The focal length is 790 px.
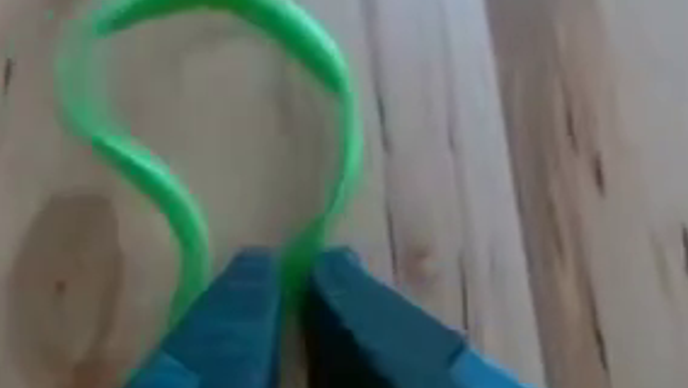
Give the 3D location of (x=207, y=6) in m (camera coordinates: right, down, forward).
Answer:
(-0.020, -0.027, 0.110)

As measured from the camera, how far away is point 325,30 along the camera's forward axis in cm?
11.0

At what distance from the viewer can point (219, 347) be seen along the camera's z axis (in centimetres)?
7.4

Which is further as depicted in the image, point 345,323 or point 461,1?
point 461,1

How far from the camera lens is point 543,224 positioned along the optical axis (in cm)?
10.8

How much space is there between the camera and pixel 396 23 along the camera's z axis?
0.111m

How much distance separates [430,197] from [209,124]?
0.031 m

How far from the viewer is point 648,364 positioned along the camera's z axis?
0.107 meters

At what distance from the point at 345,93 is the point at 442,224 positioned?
0.022 metres

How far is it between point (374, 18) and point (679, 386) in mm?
61

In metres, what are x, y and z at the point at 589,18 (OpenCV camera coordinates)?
(0.033, -0.024, 0.112)

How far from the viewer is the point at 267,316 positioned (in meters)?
0.083

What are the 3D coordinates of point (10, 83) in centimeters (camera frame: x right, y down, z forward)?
(-4.8, -1.6, 10.6)

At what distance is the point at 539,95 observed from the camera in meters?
0.110

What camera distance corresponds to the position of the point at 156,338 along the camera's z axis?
0.103 m

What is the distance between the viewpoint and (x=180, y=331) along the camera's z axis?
7.7 cm

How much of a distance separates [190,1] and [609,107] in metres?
0.059

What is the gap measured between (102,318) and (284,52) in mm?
44

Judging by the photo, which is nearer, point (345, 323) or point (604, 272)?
point (345, 323)

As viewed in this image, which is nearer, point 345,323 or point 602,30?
point 345,323
